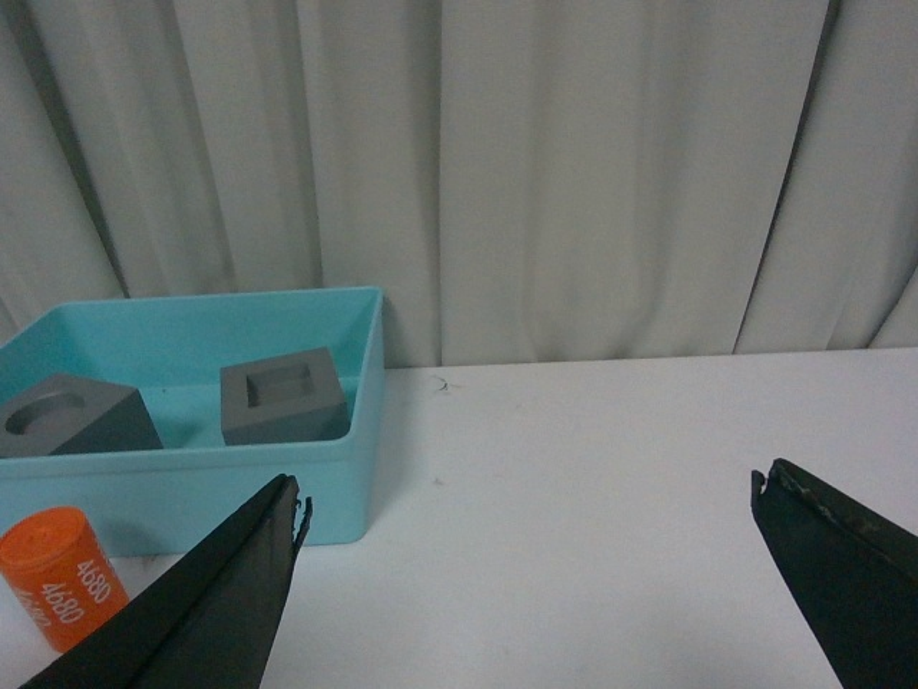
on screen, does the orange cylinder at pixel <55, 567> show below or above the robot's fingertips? Below.
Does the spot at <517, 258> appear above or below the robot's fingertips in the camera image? Above.
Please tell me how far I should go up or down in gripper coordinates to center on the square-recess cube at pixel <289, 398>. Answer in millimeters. 185 mm down.
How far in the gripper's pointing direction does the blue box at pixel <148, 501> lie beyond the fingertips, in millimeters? 199 mm.
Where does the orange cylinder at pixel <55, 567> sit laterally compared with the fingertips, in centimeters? 23.3 cm to the left.
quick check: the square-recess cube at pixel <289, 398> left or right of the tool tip Left.
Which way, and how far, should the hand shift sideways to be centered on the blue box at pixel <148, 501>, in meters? 0.216 m to the left.
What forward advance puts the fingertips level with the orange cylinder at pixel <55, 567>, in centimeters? 13.5 cm.
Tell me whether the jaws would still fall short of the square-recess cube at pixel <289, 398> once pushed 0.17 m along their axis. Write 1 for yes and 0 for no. 1
